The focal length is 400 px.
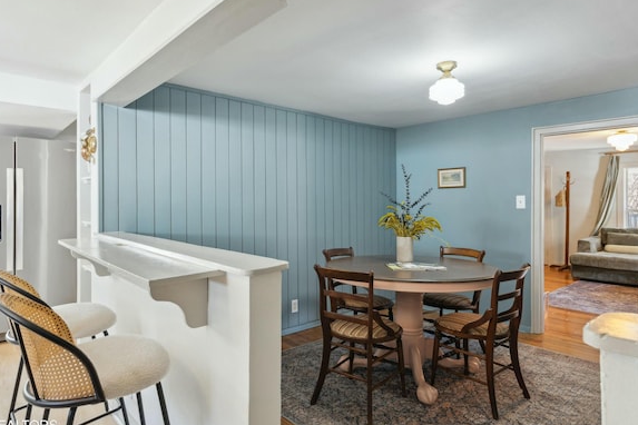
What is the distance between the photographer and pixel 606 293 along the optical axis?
5478 mm

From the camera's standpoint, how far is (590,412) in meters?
2.35

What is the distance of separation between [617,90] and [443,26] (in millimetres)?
2201

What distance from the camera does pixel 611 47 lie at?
240 centimetres

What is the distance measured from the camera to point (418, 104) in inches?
146

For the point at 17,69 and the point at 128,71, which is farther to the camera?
the point at 17,69

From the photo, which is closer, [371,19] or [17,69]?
[371,19]

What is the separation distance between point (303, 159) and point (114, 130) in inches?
68.1

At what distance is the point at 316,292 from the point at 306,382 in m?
1.43

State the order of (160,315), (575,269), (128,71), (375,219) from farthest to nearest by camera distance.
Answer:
1. (575,269)
2. (375,219)
3. (128,71)
4. (160,315)

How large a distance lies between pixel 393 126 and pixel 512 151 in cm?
136

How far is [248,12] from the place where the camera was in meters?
1.51

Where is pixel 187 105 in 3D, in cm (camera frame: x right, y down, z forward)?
(-105, -86, 321)

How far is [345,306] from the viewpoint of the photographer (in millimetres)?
2953

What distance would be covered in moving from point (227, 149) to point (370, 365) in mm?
2121

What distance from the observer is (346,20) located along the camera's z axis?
202 cm

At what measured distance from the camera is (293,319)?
391cm

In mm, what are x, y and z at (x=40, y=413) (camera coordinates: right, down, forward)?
(-1637, 1181, 2358)

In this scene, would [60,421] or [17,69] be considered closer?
[60,421]

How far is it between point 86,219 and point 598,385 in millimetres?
3821

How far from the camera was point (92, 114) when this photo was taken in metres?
2.86

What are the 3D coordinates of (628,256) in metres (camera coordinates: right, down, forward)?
(4.53, 0.64, 6.00)

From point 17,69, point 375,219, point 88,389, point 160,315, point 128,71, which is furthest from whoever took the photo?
point 375,219
